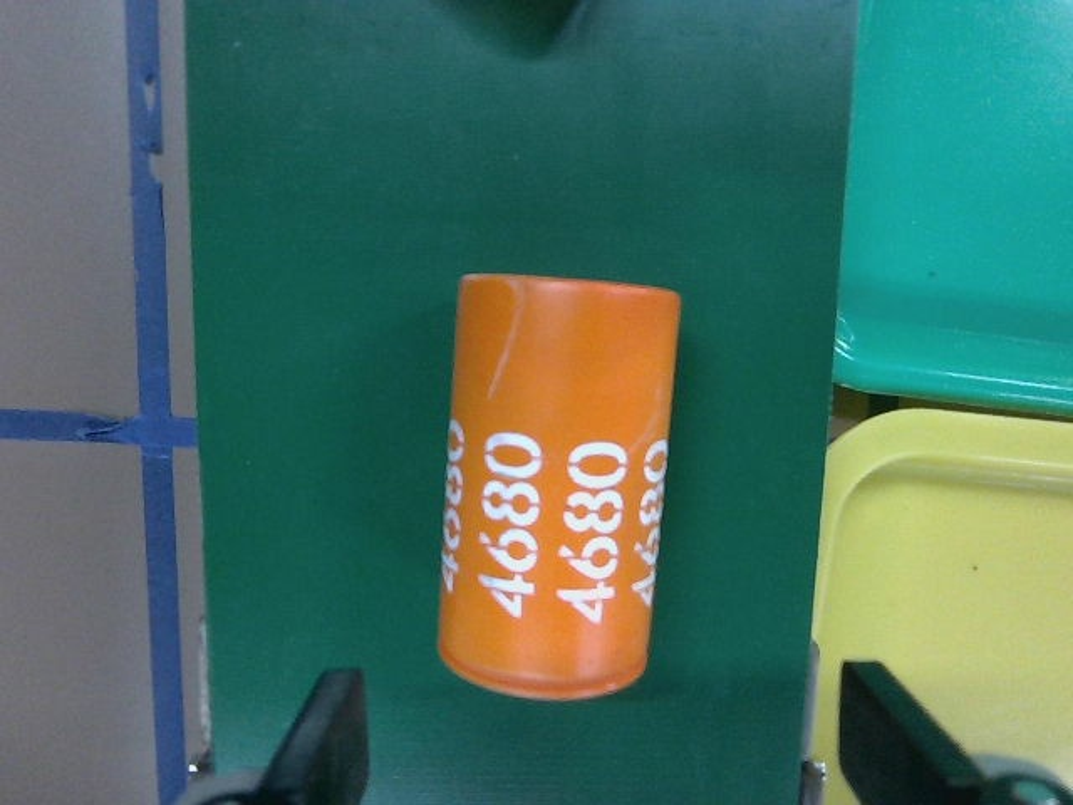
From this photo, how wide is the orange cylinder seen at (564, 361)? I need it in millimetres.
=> 42
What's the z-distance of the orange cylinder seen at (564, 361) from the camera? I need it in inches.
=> 5.5
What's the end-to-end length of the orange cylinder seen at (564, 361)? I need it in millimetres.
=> 77
